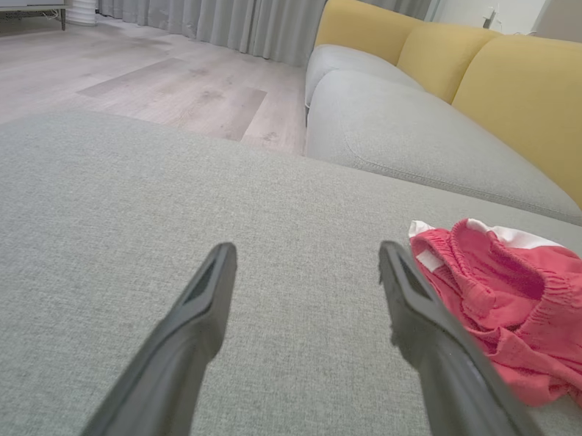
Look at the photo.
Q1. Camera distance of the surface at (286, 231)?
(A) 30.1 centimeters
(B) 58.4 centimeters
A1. A

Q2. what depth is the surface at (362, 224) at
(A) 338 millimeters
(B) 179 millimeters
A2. A

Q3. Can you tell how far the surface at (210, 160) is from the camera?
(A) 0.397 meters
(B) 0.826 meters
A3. A

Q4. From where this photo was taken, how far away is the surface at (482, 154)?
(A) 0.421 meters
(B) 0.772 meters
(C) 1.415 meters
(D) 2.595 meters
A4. B

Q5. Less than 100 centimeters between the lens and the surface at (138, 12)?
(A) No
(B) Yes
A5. A

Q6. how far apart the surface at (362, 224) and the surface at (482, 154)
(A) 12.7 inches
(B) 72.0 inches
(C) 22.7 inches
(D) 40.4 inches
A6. C

